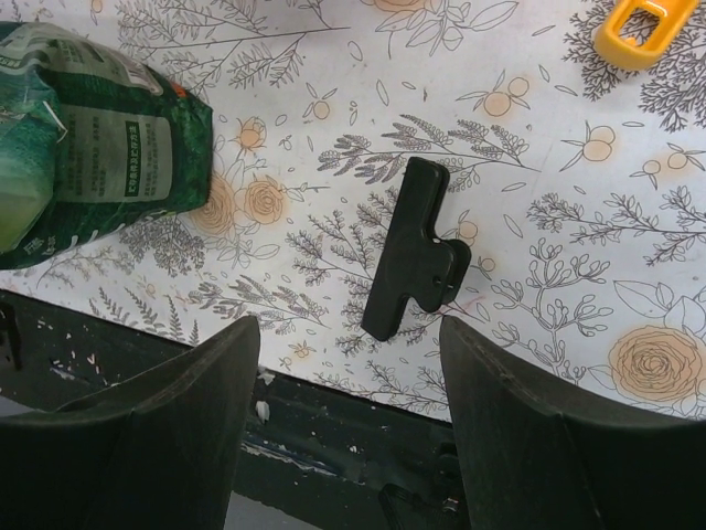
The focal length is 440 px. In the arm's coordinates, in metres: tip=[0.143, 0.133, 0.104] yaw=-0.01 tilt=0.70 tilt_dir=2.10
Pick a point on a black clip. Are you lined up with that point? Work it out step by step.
Black clip: pixel (423, 267)
Going straight down, the gripper lands at: (414, 266)
Gap right in the picture ≈ 0.005 m
Gap up in the picture ≈ 0.001 m
Picture right, in the arm's axes = (cos(yaw), sin(yaw)) = (cos(-0.01), sin(-0.01)) = (1.000, -0.010)
Picture up, in the arm's axes = (-sin(yaw), cos(yaw)) = (0.010, 1.000)
Move = gap right * picture right + gap up * picture up = 0.005 * (1.000, -0.010) + 0.001 * (0.010, 1.000) = (0.005, 0.001) m
Target = tip + move = (0.143, 0.133) + (0.005, 0.001) = (0.148, 0.134) m
Distance to move = sqrt(0.005^2 + 0.001^2) = 0.005 m
Lined up (within 0.02 m)? 0.005 < 0.02, so yes
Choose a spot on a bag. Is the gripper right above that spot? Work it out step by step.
Bag: pixel (106, 142)
Going straight down, the gripper lands at: (414, 266)
Gap right in the picture ≈ -0.133 m
Gap up in the picture ≈ 0.062 m
Picture right, in the arm's axes = (cos(yaw), sin(yaw)) = (cos(-0.01), sin(-0.01)) = (1.000, -0.010)
Picture up, in the arm's axes = (-sin(yaw), cos(yaw)) = (0.010, 1.000)
Move = gap right * picture right + gap up * picture up = -0.133 * (1.000, -0.010) + 0.062 * (0.010, 1.000) = (-0.132, 0.063) m
Target = tip + move = (0.143, 0.133) + (-0.132, 0.063) = (0.011, 0.196) m
Distance to move = sqrt((-0.132)^2 + 0.063^2) = 0.146 m
Lined up (within 0.02 m)? 0.146 >= 0.02, so no
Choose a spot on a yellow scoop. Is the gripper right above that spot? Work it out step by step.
Yellow scoop: pixel (621, 52)
Going straight down, the gripper lands at: (414, 266)
Gap right in the picture ≈ 0.077 m
Gap up in the picture ≈ 0.092 m
Picture right, in the arm's axes = (cos(yaw), sin(yaw)) = (cos(-0.01), sin(-0.01)) = (1.000, -0.010)
Picture up, in the arm's axes = (-sin(yaw), cos(yaw)) = (0.010, 1.000)
Move = gap right * picture right + gap up * picture up = 0.077 * (1.000, -0.010) + 0.092 * (0.010, 1.000) = (0.078, 0.091) m
Target = tip + move = (0.143, 0.133) + (0.078, 0.091) = (0.221, 0.224) m
Distance to move = sqrt(0.078^2 + 0.091^2) = 0.120 m
Lined up (within 0.02 m)? 0.120 >= 0.02, so no
